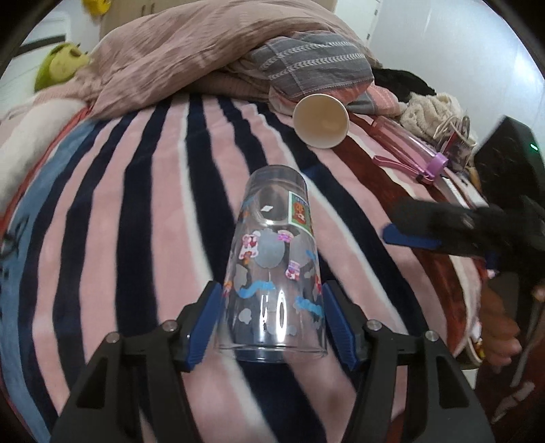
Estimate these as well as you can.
| depth excess of point (401, 88) over point (345, 192) | 0.352 m |
| camera range to point (398, 100) | 0.597 m |
| camera depth of point (308, 380) | 0.113 m |
